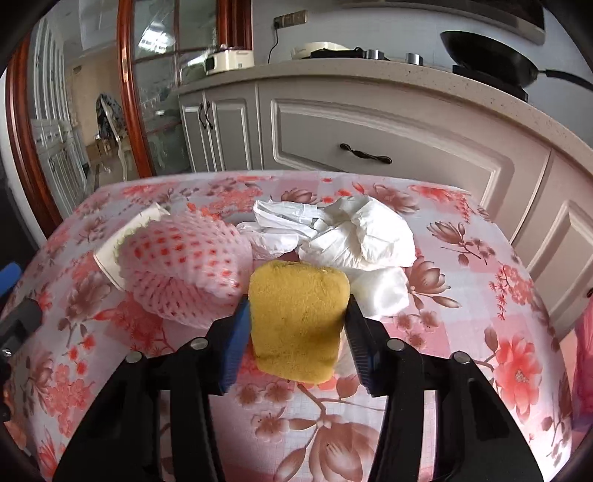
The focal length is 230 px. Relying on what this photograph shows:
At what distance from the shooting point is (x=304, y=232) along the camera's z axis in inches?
6.58

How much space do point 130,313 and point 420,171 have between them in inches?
19.81

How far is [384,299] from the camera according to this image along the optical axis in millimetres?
125

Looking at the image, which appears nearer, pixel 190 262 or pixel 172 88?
pixel 190 262

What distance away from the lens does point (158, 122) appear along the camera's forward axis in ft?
3.683

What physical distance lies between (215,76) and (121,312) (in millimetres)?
837

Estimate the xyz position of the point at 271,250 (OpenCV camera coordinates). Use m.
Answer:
(-0.018, 0.004, 0.154)

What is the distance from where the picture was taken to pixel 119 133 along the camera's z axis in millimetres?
1717

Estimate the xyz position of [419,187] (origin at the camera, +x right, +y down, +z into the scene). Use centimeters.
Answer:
(19.6, -9.3, 32.4)

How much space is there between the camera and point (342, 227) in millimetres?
160

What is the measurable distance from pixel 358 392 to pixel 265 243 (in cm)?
11.6

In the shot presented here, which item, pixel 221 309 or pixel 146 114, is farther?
pixel 146 114

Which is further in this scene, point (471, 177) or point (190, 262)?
point (471, 177)

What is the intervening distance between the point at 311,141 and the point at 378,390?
0.583m

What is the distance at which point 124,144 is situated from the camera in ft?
5.913

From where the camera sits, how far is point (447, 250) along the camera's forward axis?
0.701ft

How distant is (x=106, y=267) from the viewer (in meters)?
0.157
